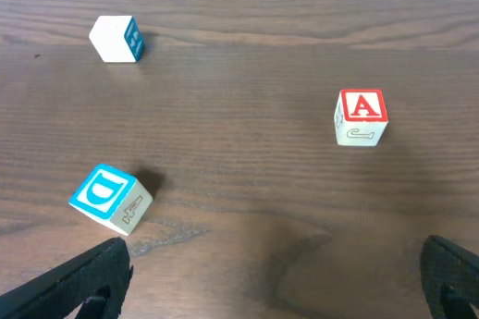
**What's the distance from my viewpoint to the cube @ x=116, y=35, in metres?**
0.252 m.

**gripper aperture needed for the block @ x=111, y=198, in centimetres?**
3.9 cm.

